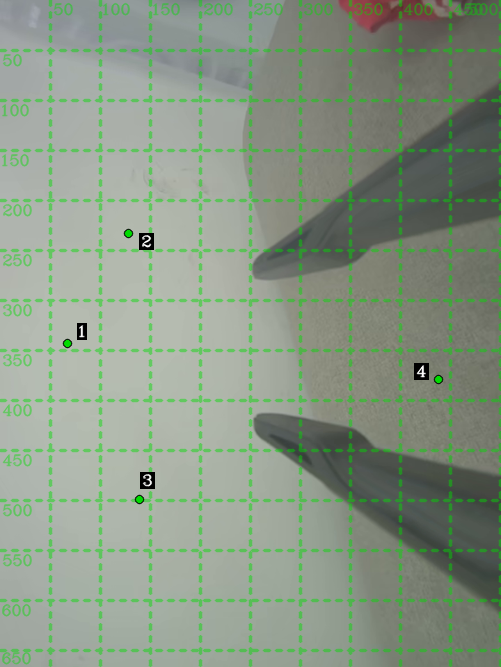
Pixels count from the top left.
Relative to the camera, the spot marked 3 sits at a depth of 41.3cm.
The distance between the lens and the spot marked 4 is 23.2cm.
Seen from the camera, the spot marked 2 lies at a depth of 60.0cm.
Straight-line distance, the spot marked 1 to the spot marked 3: 23.4cm.
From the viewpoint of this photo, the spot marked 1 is 47.4cm away.
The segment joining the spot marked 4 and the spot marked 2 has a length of 54.5cm.
